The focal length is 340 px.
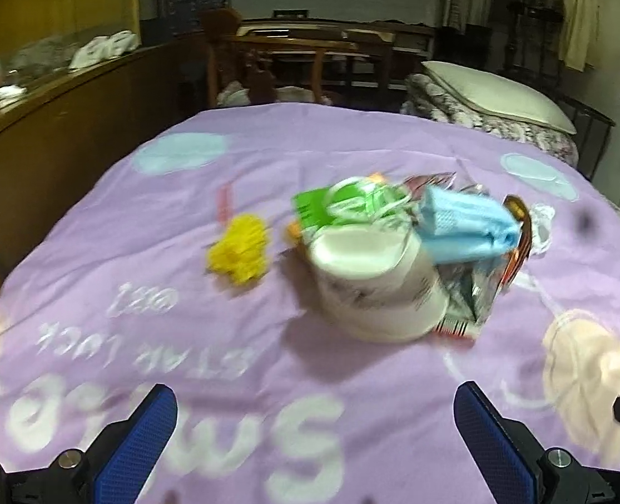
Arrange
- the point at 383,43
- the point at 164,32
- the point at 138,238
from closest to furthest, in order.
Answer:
the point at 138,238
the point at 383,43
the point at 164,32

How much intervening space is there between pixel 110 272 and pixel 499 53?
2716 millimetres

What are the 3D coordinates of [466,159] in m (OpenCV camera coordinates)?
(0.244, -0.151, 0.490)

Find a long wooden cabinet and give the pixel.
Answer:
[10,134]

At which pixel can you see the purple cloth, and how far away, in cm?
(260, 440), 17.3 cm

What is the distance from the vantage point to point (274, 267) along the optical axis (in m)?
0.286

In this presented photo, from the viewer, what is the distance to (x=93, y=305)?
246 millimetres

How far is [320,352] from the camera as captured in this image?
22.2 cm

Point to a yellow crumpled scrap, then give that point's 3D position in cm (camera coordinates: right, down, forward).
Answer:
[241,254], at (-5.1, 0.1, 25.5)

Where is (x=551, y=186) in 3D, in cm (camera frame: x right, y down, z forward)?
(40.8, -12.5, 47.1)

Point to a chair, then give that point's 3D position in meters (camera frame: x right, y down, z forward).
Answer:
(317, 75), at (0.020, -0.575, 1.008)

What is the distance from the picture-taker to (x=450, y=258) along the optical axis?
0.625ft

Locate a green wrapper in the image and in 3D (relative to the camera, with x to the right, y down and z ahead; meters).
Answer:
[316,204], at (0.004, -0.035, 0.247)

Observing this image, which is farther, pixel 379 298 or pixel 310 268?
pixel 310 268

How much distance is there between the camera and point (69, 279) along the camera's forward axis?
265 mm

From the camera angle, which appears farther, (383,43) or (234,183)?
(383,43)

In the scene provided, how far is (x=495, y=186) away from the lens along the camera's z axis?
0.435 metres

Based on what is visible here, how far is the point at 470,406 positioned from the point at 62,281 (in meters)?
0.334

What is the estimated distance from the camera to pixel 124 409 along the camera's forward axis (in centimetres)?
18.0

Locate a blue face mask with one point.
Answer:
(466, 225)

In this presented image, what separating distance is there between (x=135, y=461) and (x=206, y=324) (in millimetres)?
171

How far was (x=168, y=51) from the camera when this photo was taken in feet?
3.296

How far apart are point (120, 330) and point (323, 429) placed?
16.8cm
